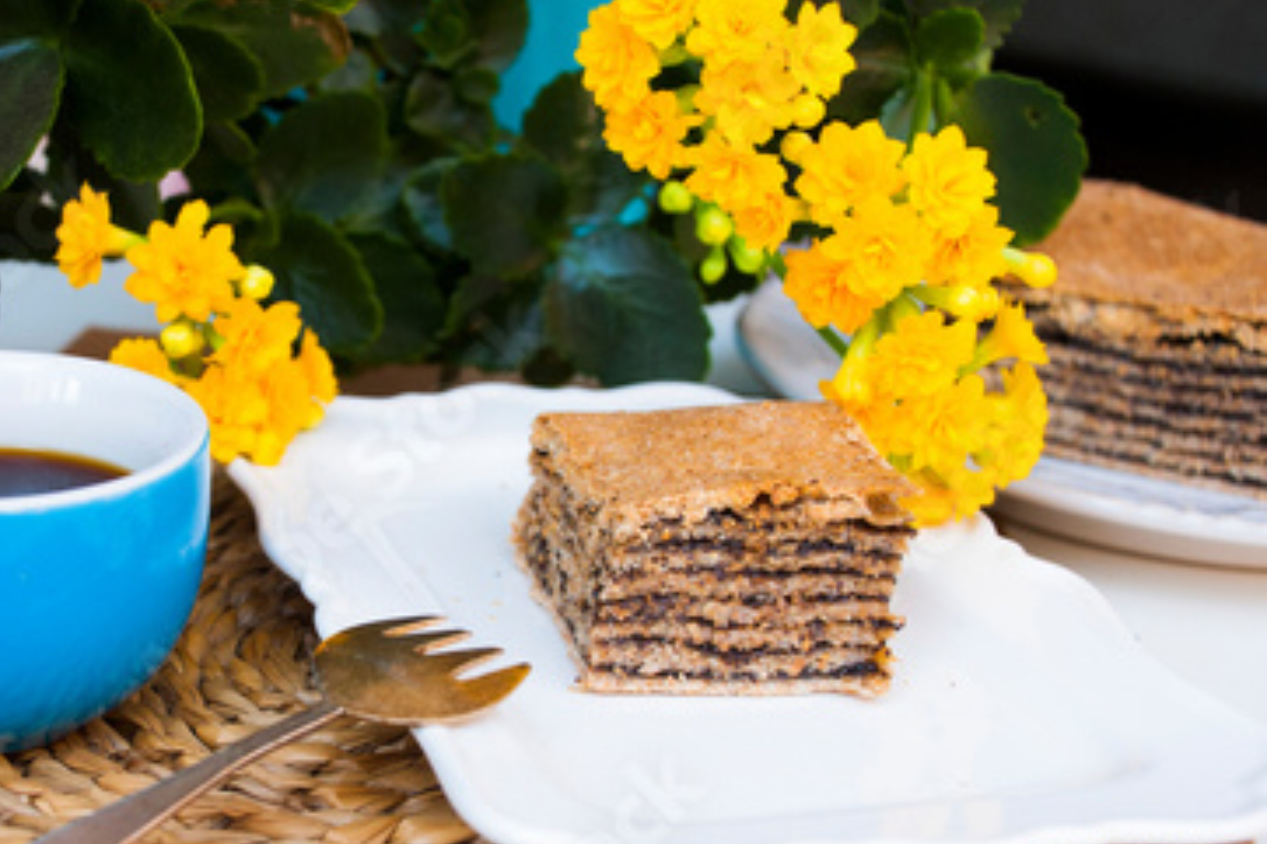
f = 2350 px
The true width of the layered pastry slice near (715, 548) is six centimetres.
The distance separating the metal fork near (99, 835) and the layered pastry slice near (715, 548) is roughly fourteen centimetres.
Relative to the camera, the layered pastry slice near (715, 548) sits at a depth of forty-six centimetres.
